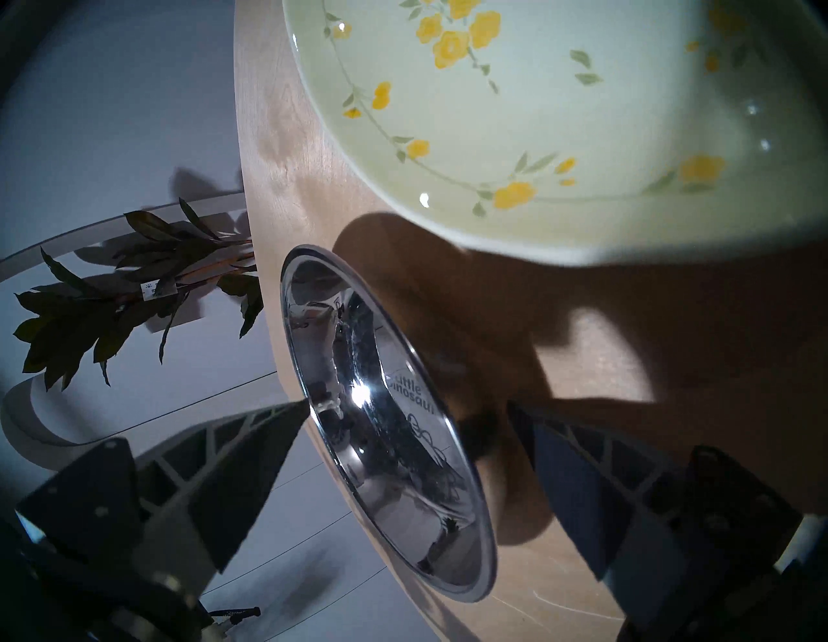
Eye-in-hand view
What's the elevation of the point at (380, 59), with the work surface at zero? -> 1.8 cm
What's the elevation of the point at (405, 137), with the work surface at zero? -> 2.4 cm
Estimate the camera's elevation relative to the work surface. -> 8.3 cm
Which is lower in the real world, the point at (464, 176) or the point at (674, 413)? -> The point at (674, 413)
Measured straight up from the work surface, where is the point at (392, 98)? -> 2.0 cm
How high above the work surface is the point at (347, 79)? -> 2.7 cm
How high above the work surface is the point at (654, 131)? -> 0.0 cm
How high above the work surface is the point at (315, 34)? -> 3.1 cm
